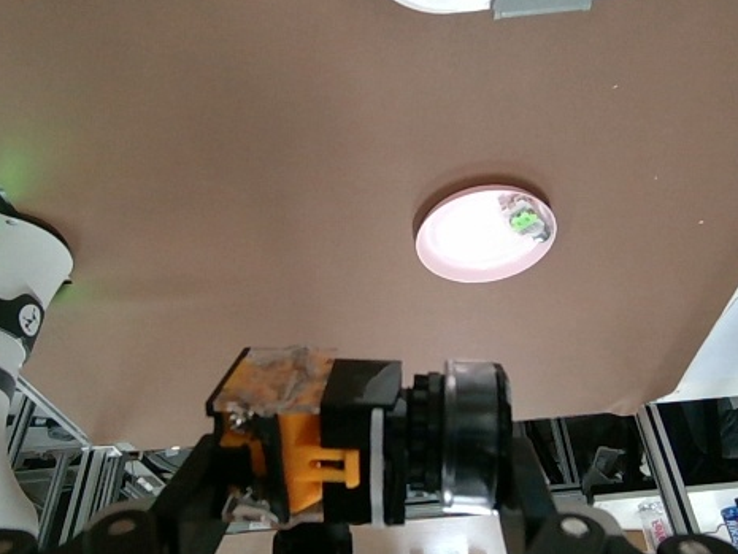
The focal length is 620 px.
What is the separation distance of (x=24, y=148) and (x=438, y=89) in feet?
1.48

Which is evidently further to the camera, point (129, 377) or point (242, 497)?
point (129, 377)

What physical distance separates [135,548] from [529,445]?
8.9cm

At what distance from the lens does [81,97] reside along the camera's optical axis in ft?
2.06

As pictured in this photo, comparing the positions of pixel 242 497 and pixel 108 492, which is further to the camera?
pixel 108 492

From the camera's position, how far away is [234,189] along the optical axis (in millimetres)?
739

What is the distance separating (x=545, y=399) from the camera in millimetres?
1240

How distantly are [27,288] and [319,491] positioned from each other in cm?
71.5

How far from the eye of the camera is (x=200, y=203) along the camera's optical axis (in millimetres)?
757

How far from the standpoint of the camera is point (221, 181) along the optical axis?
72.8cm

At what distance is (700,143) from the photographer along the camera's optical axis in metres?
0.70

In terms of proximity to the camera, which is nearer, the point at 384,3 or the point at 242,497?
the point at 242,497

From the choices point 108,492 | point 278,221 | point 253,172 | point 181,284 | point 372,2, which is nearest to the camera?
point 372,2

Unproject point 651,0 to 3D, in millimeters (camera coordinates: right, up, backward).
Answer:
(267, 261, -554)

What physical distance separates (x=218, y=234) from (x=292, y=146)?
0.593ft

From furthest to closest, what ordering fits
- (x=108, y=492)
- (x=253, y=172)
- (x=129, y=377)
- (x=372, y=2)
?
(x=108, y=492), (x=129, y=377), (x=253, y=172), (x=372, y=2)

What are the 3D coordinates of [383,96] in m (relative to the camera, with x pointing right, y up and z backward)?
(0.015, 0.189, -0.635)

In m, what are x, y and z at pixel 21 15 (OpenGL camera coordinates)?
(-0.311, 0.235, -0.555)

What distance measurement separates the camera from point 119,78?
611 millimetres

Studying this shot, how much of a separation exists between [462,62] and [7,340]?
574 millimetres

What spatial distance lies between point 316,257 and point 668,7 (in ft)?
1.69

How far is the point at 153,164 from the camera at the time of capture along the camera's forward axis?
0.70 meters

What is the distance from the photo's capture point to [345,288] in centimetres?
90.6
